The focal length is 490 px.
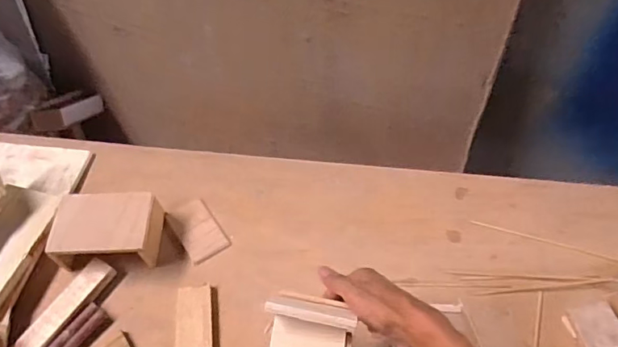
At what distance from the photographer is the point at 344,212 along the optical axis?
70.4 centimetres

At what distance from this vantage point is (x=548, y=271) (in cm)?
64.1

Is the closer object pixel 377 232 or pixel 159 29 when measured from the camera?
pixel 377 232

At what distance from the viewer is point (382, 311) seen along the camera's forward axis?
18.18 inches

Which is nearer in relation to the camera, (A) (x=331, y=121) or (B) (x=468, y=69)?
(B) (x=468, y=69)

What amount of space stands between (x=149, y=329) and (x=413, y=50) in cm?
65.1

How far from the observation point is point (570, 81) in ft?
3.002

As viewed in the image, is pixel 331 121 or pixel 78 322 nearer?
pixel 78 322

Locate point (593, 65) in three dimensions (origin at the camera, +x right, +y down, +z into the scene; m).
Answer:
(0.517, -0.196, 0.889)

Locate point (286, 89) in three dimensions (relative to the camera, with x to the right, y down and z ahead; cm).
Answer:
(-5.1, -18.4, 107.7)

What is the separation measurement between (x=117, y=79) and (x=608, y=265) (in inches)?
48.80

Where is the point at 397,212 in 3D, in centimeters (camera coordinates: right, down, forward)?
(12.7, 5.6, 70.4)

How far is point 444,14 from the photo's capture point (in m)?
0.846

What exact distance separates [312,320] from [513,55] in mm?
722

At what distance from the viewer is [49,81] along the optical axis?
4.844ft

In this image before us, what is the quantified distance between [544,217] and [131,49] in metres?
1.022

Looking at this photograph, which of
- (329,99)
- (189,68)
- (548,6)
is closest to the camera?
(548,6)

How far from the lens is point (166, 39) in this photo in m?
1.153

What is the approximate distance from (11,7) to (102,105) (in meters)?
0.337

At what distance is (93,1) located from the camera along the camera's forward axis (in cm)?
119.0

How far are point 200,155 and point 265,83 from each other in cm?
36.0

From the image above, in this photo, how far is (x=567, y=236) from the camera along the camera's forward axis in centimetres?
66.4

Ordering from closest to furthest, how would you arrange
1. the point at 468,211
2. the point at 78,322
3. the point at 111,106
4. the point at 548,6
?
the point at 78,322 → the point at 468,211 → the point at 548,6 → the point at 111,106
